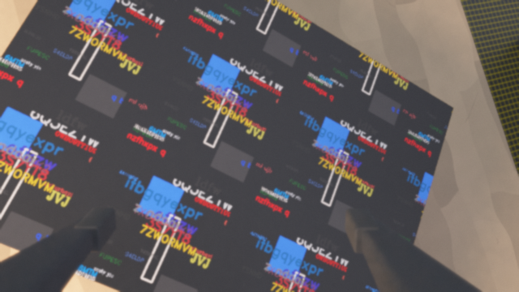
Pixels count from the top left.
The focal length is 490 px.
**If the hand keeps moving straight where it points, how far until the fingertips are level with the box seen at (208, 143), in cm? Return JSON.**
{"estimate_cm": 9.2}

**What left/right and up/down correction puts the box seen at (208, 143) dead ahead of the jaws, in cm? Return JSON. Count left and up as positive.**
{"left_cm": 1.7, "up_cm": 0.5}

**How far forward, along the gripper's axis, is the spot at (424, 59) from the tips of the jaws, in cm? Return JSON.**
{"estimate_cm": 26.0}

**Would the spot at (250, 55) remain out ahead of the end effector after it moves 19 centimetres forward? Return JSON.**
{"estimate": false}

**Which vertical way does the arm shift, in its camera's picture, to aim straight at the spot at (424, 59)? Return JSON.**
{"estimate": "up"}

